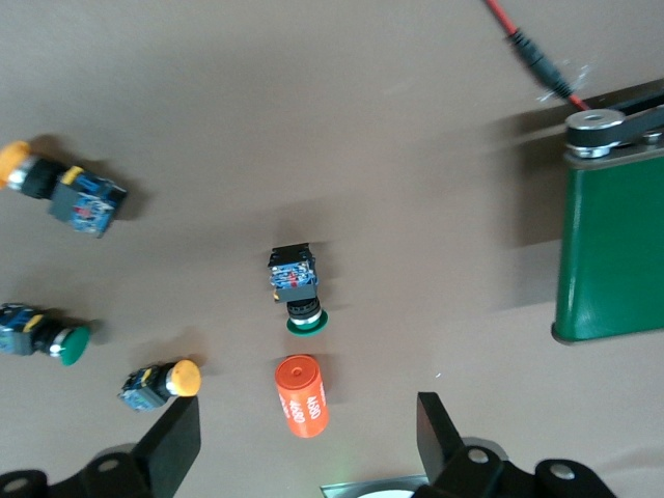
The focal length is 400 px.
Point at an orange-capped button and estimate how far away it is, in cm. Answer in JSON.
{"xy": [161, 383], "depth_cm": 41.0}
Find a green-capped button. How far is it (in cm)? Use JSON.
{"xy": [298, 285], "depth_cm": 33.5}
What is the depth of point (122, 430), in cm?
49.5
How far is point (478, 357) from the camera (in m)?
0.427
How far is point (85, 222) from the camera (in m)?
0.299
